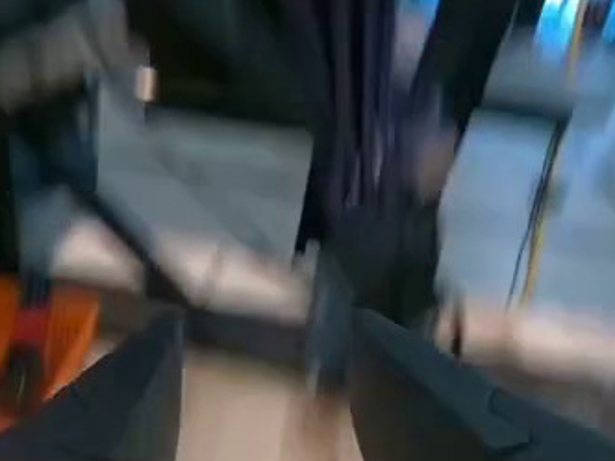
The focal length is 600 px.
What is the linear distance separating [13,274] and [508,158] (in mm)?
3102

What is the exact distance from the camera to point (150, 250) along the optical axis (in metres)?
0.516

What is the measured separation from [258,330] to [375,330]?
0.473m

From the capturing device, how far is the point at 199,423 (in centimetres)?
49.1

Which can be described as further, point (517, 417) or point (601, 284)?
point (601, 284)

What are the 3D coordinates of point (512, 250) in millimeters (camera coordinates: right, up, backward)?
(787, -81, -2505)

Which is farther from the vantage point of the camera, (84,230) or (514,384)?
(84,230)

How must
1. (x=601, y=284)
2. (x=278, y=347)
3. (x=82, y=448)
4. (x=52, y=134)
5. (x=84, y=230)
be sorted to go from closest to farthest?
(x=82, y=448) → (x=52, y=134) → (x=278, y=347) → (x=84, y=230) → (x=601, y=284)

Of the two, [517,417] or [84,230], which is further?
[84,230]

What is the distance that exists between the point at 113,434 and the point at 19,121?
1.532ft

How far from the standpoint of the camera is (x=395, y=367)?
0.283 feet

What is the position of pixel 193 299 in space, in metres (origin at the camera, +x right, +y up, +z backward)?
(-0.105, -0.063, -0.541)

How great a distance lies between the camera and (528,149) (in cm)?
342.6

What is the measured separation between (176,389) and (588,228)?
9.825 ft

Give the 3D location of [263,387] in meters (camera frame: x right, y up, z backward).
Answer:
(-0.040, -0.141, -0.537)

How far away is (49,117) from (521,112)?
74.8cm

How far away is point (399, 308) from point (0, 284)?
1.151 feet

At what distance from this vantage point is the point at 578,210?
2974 mm

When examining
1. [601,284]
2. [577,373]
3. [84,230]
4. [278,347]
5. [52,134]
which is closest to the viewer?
[52,134]

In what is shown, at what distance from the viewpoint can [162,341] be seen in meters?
0.085

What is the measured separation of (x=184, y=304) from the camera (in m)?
0.541

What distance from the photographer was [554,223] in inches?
110.73

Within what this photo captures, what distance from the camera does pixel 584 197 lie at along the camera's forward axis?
310.3 centimetres
